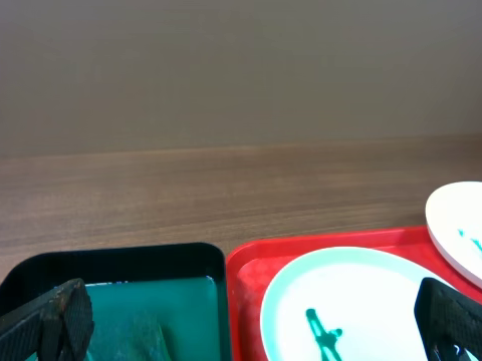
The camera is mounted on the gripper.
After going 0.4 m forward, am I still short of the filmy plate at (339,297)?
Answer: No
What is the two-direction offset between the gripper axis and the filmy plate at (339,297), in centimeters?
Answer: The gripper should go 8.0 cm right and 16.0 cm down.
